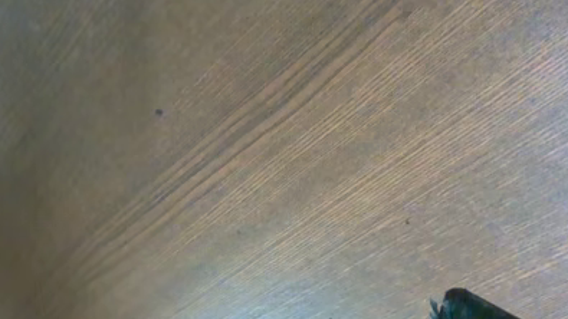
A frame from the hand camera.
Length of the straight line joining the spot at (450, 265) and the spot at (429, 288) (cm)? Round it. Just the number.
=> 2
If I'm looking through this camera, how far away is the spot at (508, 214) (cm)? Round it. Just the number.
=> 33
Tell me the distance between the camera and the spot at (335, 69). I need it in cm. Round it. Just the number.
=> 34
